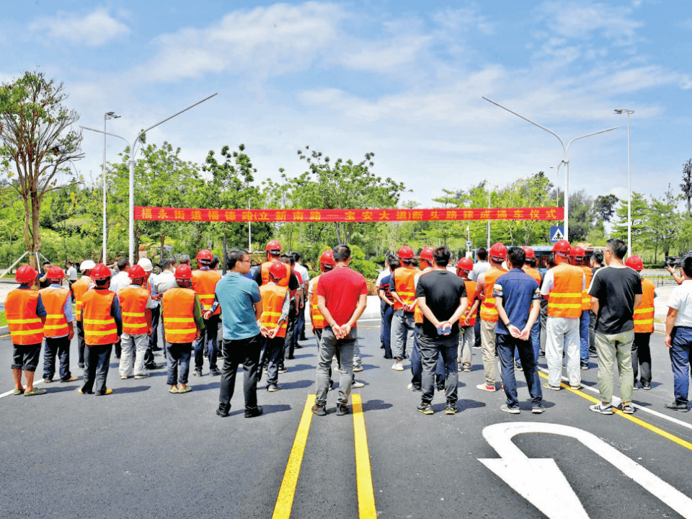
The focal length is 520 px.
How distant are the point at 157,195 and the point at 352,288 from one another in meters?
33.3

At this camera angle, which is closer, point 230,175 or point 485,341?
point 485,341

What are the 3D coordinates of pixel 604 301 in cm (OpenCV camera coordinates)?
(302, 49, 600)

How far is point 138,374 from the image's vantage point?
26.8 ft

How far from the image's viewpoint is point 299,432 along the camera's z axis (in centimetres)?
530

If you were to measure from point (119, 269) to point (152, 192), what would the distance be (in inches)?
1135

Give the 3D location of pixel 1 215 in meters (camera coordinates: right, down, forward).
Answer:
(-30.57, -3.93, 47.01)

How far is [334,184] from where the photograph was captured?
121 ft

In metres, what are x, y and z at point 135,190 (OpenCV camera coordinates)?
(-14.26, -4.68, 35.77)

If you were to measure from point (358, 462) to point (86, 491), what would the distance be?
2110 mm

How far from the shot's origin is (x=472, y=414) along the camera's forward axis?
587 centimetres

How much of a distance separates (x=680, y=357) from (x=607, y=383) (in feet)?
3.40

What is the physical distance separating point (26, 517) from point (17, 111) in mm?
27828

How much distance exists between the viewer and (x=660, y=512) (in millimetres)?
3499

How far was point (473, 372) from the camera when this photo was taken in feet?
27.3

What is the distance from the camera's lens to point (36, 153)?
2750 centimetres

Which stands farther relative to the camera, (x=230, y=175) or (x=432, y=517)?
(x=230, y=175)

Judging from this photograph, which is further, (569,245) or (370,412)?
(569,245)

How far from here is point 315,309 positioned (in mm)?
7855

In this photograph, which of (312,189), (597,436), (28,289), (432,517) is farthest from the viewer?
(312,189)

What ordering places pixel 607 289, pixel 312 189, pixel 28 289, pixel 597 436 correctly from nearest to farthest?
pixel 597 436 → pixel 607 289 → pixel 28 289 → pixel 312 189

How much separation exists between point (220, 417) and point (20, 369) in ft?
10.3

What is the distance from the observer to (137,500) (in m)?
3.79
